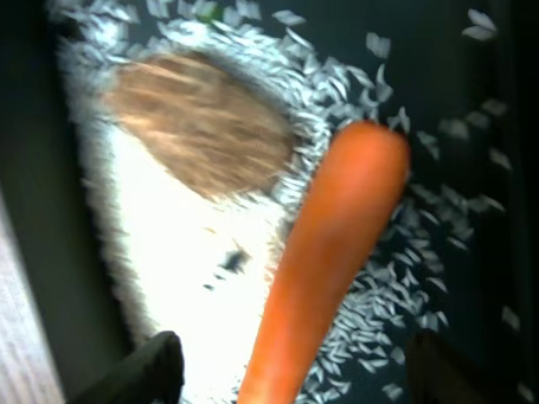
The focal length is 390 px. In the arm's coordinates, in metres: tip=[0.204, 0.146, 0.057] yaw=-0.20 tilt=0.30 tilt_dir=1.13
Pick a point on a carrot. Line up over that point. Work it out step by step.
Carrot: pixel (294, 342)
Going straight down, the gripper lands at: (284, 293)
Offset right in the picture: about 0.004 m
Offset up in the picture: about -0.019 m
Picture right, in the arm's axes = (cos(yaw), sin(yaw)) = (cos(-0.20), sin(-0.20)) = (0.980, -0.199)
Picture up, in the arm's axes = (-sin(yaw), cos(yaw)) = (0.199, 0.980)
Move = offset right * picture right + offset up * picture up = 0.004 * (0.980, -0.199) + (-0.019) * (0.199, 0.980) = (0.000, -0.019) m
New position = tip + move = (0.204, 0.146) + (0.000, -0.019) = (0.204, 0.127) m
Distance to move = sqrt(0.000^2 + (-0.019)^2) = 0.019 m
Lined up before the move (within 0.02 m)? 0.019 < 0.02, so yes
